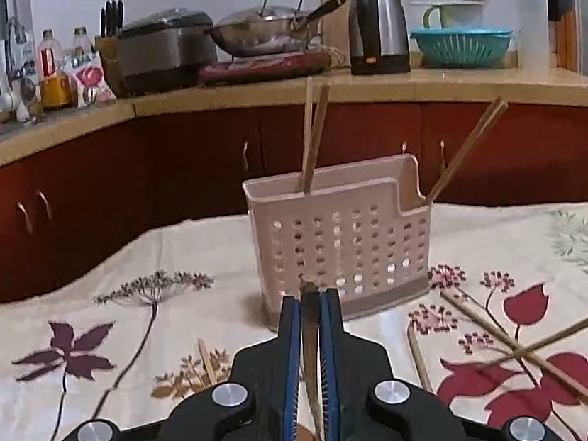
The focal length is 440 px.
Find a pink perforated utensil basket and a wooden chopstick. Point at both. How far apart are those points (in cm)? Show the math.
Pink perforated utensil basket: at (358, 236), depth: about 41.2 cm
Wooden chopstick: at (500, 105), depth: about 37.0 cm
Offset in the image plane: about 17.9 cm
Depth offset = 41.2 - 37.0 = 4.2 cm
Straight-line distance = sqrt(offset in the image plane^2 + depth offset^2) = sqrt(17.9^2 + 4.2^2) = 18.4 cm
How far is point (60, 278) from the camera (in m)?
0.824
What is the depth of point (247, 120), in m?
0.960
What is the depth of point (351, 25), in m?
0.975
